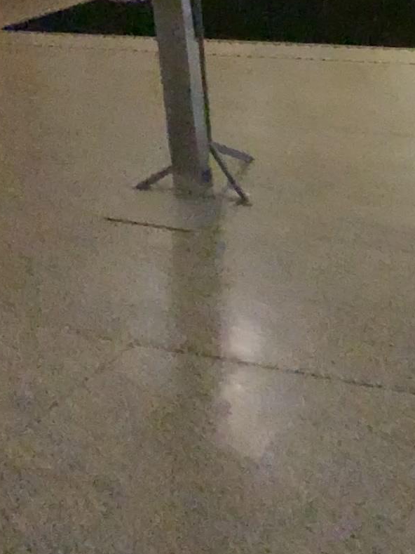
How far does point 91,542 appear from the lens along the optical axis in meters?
2.42

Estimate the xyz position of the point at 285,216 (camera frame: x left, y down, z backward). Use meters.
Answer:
(-0.28, -0.21, -3.95)

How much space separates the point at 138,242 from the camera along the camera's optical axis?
3.87 m

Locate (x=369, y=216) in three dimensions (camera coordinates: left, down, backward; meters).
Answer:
(-0.57, -0.21, -3.87)

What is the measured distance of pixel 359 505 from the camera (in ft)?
7.91

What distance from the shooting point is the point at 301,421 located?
2741 mm

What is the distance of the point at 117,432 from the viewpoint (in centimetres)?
279

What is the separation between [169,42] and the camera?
4002 mm

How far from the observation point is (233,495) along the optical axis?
98.5 inches

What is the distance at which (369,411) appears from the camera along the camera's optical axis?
9.01 feet

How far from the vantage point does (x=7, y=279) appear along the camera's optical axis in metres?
3.69
